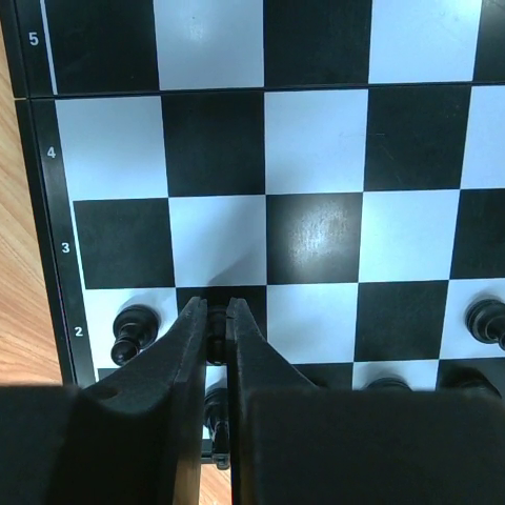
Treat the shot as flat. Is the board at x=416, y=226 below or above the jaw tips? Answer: above
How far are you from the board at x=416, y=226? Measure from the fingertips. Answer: 2.8 in
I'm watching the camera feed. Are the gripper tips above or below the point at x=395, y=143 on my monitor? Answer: below
